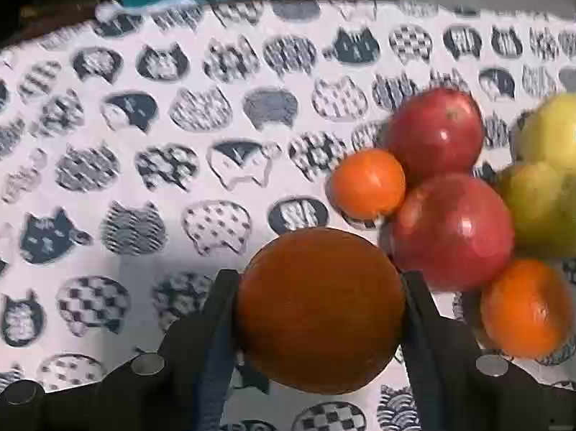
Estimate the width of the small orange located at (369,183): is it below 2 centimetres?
Nope
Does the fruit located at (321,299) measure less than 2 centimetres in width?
Nope
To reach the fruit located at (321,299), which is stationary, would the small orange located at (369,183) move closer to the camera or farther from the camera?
Closer
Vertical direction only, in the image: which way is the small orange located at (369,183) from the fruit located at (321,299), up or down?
Up
